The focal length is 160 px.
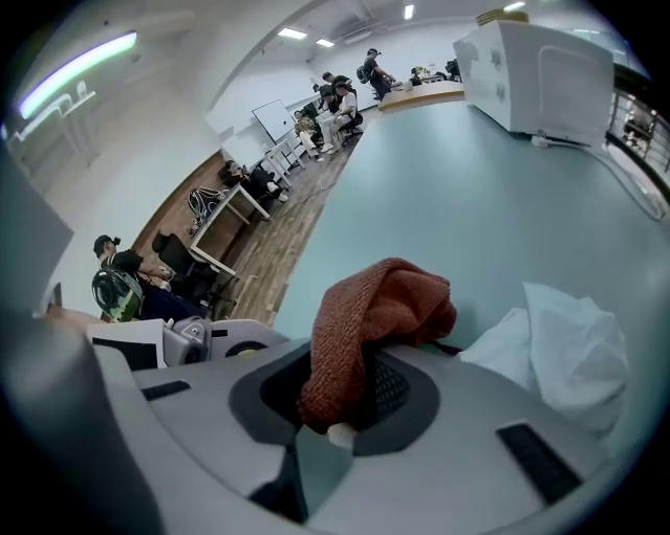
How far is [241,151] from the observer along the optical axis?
7.884ft

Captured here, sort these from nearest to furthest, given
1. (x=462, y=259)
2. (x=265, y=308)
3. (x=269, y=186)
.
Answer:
1. (x=462, y=259)
2. (x=265, y=308)
3. (x=269, y=186)

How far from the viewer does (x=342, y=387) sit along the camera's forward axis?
0.073 metres

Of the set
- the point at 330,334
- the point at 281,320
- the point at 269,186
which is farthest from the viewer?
the point at 269,186

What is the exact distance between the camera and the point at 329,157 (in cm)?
284.9

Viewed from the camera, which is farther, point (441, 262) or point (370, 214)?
point (370, 214)

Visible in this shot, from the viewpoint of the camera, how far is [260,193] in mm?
2480

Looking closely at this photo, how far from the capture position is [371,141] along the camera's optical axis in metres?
0.427

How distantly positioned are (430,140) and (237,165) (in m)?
3.146

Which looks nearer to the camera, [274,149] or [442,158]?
[442,158]

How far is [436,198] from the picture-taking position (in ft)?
0.657

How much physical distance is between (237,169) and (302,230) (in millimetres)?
1873

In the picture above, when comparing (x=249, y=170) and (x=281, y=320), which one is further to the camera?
(x=249, y=170)

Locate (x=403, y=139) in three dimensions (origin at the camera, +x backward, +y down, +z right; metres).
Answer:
(-0.345, -0.354, 0.188)

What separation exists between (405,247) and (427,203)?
0.086m

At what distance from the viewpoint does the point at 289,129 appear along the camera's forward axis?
305.8 centimetres

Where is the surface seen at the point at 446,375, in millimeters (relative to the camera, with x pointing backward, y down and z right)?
(-53, 48, 48)

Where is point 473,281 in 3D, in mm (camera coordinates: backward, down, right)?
(-129, 15, 138)

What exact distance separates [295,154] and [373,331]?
13.079ft

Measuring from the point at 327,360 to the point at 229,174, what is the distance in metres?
3.258

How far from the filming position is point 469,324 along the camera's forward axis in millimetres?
114

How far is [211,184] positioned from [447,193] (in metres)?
3.252

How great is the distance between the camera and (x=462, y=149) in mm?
223
